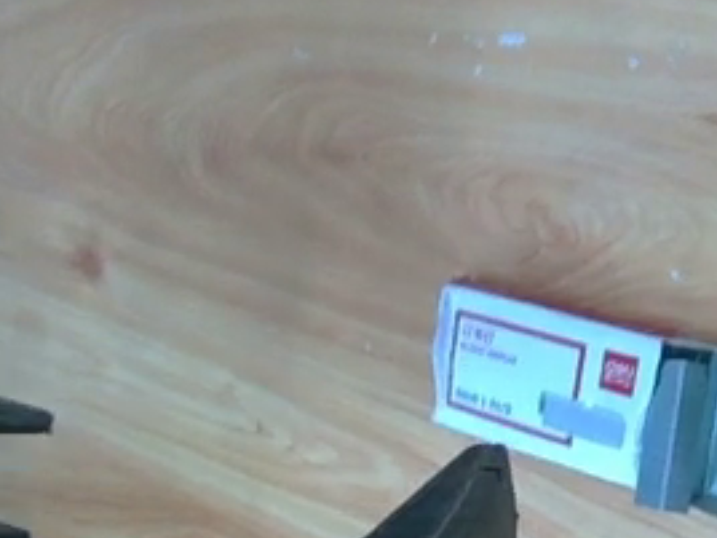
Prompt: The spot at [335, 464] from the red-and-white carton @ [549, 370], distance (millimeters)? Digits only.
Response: 96

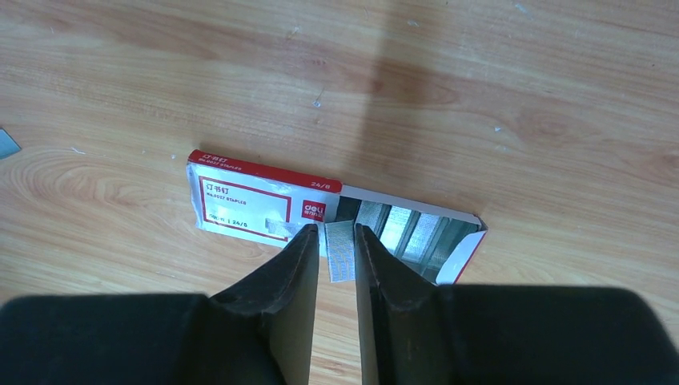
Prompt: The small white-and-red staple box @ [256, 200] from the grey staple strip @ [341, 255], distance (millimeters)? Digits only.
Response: 45

